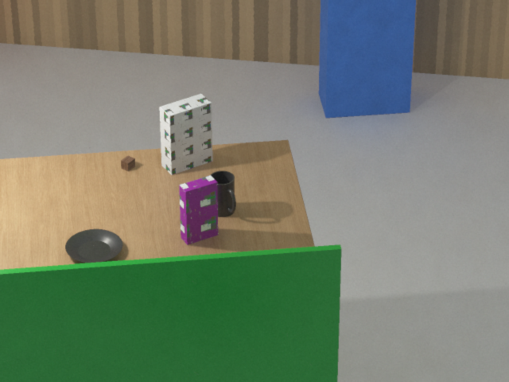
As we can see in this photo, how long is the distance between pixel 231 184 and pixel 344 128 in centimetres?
218.8

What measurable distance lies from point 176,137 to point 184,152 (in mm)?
67

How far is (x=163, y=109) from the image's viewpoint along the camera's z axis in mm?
5389

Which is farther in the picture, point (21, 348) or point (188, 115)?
point (188, 115)

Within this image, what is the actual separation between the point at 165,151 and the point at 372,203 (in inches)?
64.84

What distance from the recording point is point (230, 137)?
7.324 m

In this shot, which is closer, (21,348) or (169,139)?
(21,348)

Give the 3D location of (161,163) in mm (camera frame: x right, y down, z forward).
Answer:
(-280, -83, 5514)

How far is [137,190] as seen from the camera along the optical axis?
17.752 ft

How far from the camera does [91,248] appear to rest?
5165 millimetres

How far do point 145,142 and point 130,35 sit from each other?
0.730 m

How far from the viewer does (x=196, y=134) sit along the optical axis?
5449mm

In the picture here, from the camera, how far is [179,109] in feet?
17.679

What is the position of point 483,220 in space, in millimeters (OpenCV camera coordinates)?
(858, 109, 6847)

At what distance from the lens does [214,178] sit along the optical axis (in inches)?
208.39

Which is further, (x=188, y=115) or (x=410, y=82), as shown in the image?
(x=410, y=82)

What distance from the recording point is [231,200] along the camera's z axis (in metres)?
5.275

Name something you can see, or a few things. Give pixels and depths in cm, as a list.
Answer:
- plate [94, 246]: 517.4 cm
- block [128, 163]: 548.0 cm
